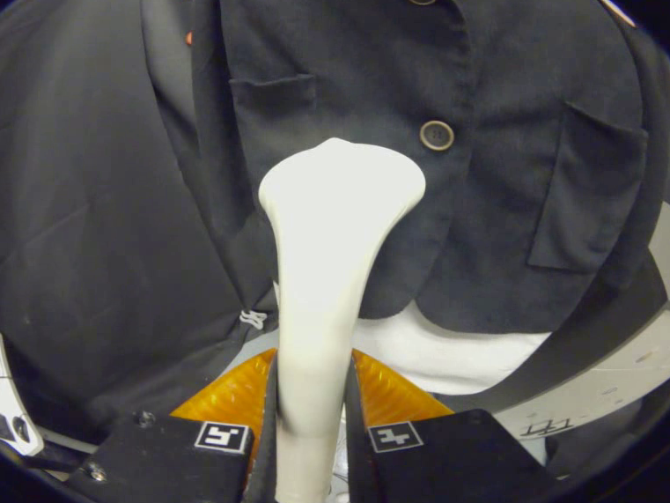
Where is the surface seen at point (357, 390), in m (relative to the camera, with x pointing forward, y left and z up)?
(0.101, -0.010, -0.064)

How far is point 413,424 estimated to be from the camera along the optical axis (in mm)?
70

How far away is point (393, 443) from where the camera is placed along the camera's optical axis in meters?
0.061

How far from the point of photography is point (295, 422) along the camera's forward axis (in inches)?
4.04

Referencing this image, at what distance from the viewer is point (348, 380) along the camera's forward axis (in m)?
0.114

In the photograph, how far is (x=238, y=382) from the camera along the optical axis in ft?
0.339

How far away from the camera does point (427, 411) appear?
0.083 m

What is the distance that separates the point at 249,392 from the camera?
9.7 centimetres

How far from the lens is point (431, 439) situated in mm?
61

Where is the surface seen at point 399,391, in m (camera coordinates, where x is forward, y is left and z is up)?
(0.099, -0.027, -0.065)

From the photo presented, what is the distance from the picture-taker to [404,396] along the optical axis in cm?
9.4

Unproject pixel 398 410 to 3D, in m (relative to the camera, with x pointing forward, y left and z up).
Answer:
(0.086, -0.024, -0.066)
